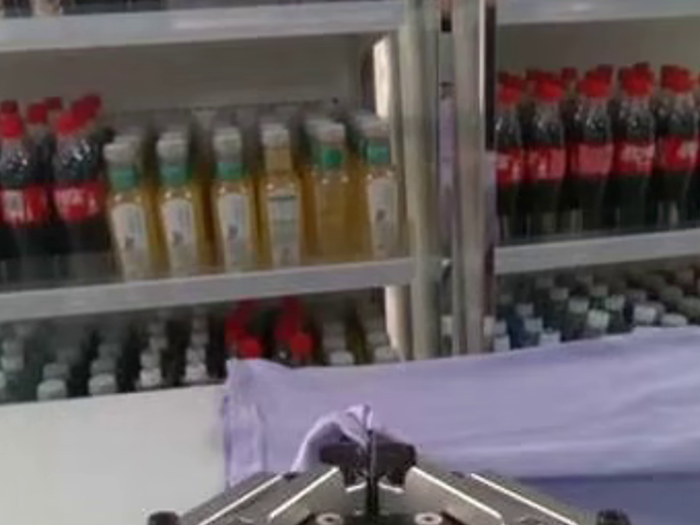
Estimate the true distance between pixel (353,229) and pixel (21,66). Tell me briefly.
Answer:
Best guess: 67.2 cm.
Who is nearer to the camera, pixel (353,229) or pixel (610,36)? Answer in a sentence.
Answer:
Pixel (353,229) sits closer.
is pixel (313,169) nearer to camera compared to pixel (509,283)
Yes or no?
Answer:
Yes.
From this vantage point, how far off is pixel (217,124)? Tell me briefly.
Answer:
Somewhere near 105.1 cm.
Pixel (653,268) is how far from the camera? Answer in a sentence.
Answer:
Its depth is about 136.8 cm.
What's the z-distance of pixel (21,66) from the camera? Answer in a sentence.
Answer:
I'd estimate 117.4 cm.
